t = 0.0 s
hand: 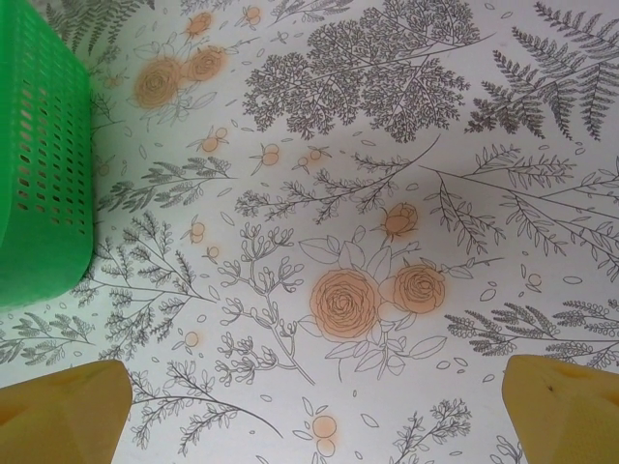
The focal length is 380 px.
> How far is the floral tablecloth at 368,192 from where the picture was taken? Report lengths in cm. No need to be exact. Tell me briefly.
22 centimetres from the camera.
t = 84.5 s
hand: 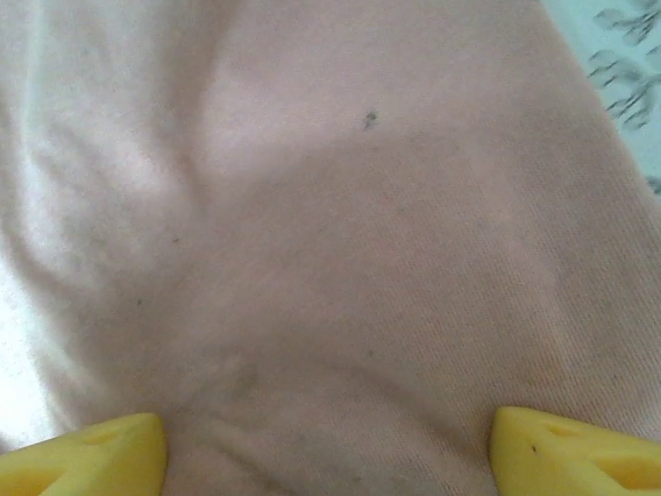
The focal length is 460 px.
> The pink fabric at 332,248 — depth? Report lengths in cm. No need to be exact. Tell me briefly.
Roughly 9 centimetres.
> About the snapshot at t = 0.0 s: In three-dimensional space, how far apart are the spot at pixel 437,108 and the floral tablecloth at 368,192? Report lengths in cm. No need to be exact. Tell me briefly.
6 centimetres or so.
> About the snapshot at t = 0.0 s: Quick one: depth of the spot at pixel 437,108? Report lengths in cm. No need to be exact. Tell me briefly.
Somewhere near 22 centimetres.
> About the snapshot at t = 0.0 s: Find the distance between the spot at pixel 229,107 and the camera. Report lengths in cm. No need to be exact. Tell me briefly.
Close to 26 centimetres.
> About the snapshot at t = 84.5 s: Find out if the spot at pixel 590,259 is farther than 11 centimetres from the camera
No
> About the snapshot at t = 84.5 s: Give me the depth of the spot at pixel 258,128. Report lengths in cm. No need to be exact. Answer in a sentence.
I'd say 9 centimetres.
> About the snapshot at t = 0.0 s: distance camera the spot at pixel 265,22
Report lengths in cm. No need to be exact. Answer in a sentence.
It's about 27 centimetres away.
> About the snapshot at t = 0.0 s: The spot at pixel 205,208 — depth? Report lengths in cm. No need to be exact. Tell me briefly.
Close to 25 centimetres.
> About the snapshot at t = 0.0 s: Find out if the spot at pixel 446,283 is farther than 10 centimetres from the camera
Yes
